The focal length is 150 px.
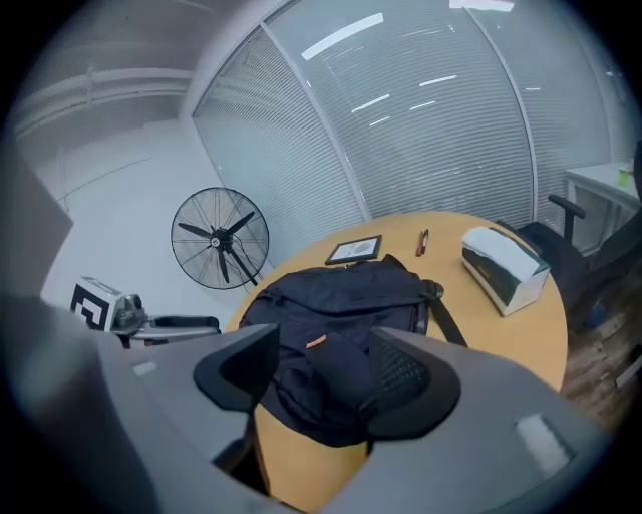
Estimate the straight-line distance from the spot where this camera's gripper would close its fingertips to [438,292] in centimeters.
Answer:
19.6

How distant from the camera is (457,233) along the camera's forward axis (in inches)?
14.58

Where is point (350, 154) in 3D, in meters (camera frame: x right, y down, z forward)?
(0.149, -0.556, 0.756)

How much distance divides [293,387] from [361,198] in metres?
0.905

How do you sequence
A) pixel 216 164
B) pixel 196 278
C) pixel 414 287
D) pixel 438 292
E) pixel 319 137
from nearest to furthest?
pixel 438 292
pixel 414 287
pixel 319 137
pixel 196 278
pixel 216 164

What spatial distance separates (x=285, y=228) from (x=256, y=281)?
535 millimetres

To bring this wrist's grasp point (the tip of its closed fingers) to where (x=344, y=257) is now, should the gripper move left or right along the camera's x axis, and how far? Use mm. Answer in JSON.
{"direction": "right", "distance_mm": 82}

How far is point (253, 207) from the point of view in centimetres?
101.1

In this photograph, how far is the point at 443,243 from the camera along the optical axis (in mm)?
370

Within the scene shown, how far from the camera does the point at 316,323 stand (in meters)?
0.291

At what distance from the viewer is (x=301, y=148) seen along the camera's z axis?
82.4 centimetres

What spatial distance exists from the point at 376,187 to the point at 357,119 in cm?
38.7

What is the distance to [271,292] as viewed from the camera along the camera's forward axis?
430 mm

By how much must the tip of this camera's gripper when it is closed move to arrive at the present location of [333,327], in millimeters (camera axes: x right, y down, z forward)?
(24, 84, 153)

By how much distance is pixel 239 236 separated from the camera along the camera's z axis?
1150 millimetres

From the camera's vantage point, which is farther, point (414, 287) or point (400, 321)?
point (414, 287)

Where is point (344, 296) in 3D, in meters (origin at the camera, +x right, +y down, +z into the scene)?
(0.040, 0.086, 0.290)

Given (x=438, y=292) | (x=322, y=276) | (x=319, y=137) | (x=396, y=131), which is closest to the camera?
(x=438, y=292)

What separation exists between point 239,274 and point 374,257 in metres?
1.131

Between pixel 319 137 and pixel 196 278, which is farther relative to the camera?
pixel 196 278

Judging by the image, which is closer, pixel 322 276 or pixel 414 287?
pixel 414 287

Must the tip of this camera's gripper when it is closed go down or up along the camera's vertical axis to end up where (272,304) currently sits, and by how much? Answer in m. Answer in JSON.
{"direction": "down", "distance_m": 0.097}

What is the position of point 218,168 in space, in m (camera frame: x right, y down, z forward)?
(-0.989, -0.792, 1.131)

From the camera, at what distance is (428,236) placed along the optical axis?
43.7 centimetres

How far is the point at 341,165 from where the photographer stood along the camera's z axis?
0.804m

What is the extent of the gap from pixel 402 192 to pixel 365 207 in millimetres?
233

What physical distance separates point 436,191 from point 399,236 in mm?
457
